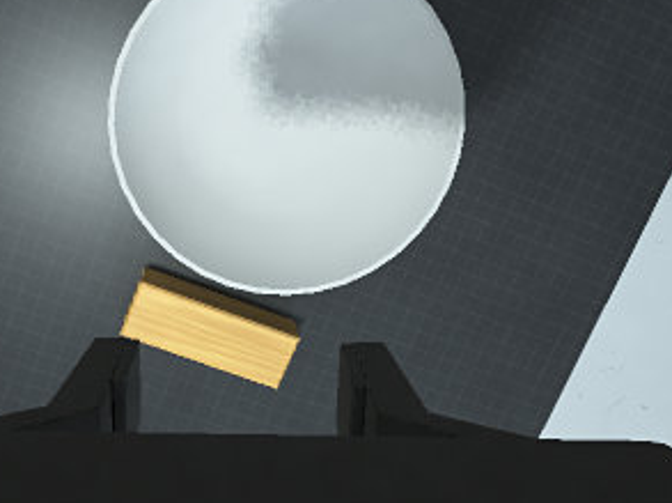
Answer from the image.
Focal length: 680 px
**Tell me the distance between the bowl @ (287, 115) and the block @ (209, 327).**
About 13.0 cm apart.

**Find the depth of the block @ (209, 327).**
Depth: 39.5 cm.

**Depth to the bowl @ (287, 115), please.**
39.1 cm from the camera.

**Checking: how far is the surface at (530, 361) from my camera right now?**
Around 47.5 cm.

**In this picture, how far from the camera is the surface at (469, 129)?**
Roughly 41.9 cm.

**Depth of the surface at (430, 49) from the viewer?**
Roughly 36.8 cm.

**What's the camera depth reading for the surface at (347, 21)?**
It's 37.4 cm away.

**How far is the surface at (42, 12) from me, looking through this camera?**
The camera is 35.1 cm from the surface at (42, 12).

